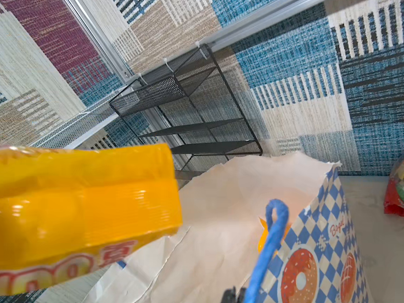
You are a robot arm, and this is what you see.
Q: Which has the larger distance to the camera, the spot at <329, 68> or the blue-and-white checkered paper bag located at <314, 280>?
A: the spot at <329, 68>
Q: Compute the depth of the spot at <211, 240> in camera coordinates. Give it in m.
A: 0.331 metres
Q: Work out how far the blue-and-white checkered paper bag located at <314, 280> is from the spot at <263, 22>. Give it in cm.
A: 40.7 centimetres
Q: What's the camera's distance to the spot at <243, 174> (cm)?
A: 30.5 centimetres
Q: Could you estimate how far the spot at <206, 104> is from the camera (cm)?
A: 71.9 centimetres
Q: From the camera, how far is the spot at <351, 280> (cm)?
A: 20.5 centimetres
